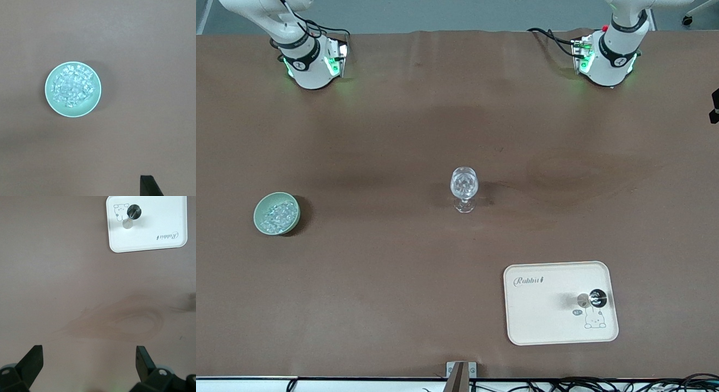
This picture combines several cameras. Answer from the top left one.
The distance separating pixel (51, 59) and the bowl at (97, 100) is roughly 6.2 inches.
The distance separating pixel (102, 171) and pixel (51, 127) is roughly 7.5 inches.
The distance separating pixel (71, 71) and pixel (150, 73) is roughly 8.1 inches.
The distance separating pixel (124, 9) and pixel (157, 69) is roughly 6.9 inches.
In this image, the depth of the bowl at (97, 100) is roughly 23.6 inches.
